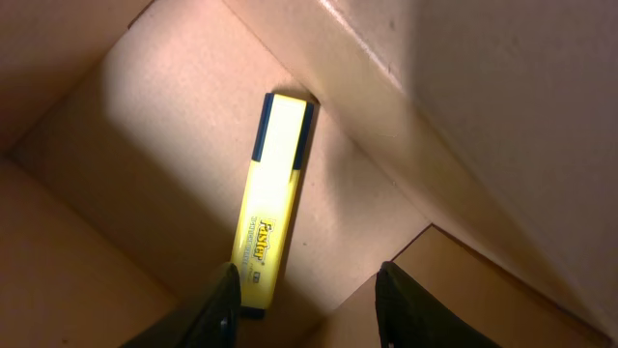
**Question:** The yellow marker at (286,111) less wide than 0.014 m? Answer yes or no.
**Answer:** no

